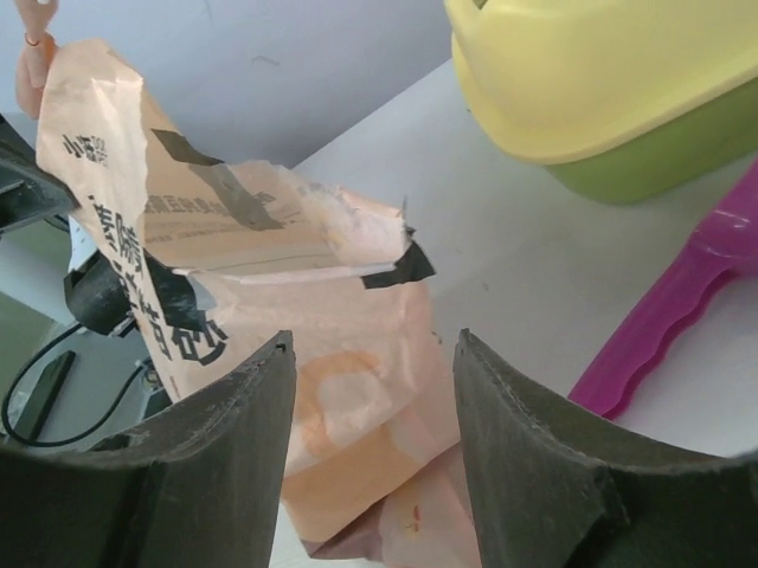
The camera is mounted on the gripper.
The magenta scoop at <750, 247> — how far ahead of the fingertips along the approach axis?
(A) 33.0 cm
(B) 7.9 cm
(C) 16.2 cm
(B) 7.9 cm
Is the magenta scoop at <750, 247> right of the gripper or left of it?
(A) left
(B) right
(B) right
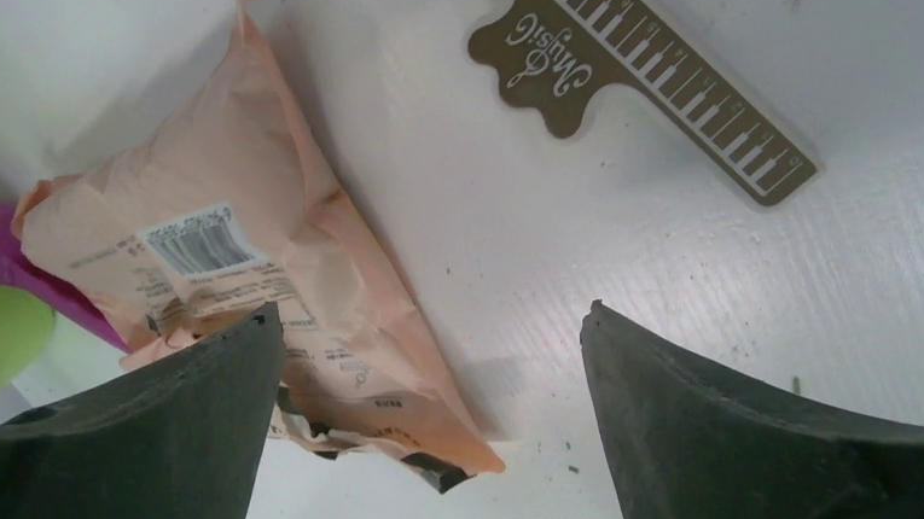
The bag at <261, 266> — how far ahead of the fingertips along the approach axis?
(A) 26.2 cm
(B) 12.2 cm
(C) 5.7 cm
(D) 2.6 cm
(C) 5.7 cm
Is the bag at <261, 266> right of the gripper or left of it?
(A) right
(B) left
(B) left
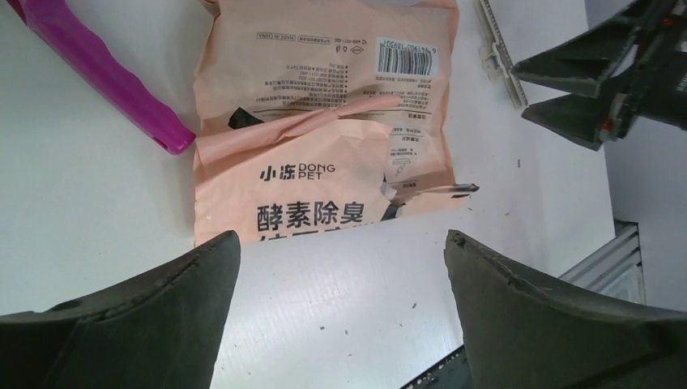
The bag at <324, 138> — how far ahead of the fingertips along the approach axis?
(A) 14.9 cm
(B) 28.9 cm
(A) 14.9 cm
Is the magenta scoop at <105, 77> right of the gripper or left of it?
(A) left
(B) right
(A) left
